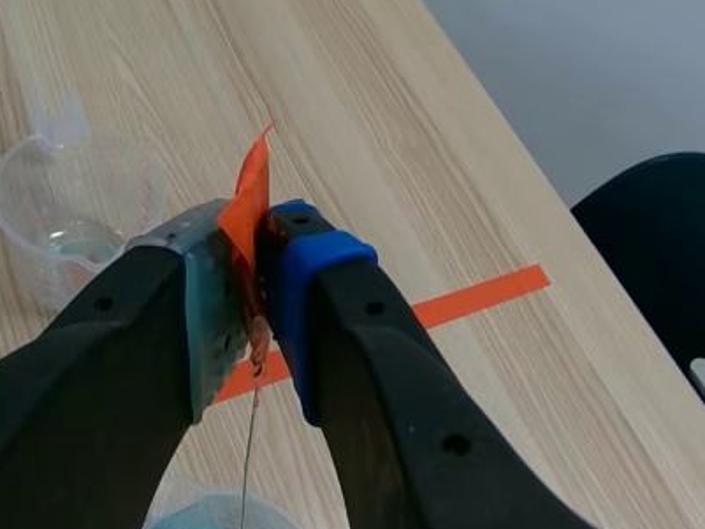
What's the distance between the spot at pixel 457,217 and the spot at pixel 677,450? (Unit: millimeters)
234 mm
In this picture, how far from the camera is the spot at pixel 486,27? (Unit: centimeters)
100.0 cm
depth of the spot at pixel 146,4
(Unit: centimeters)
57.3 cm
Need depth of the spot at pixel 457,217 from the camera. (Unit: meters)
0.559 m
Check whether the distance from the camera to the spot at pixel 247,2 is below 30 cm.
no
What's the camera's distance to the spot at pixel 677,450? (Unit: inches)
20.3 in
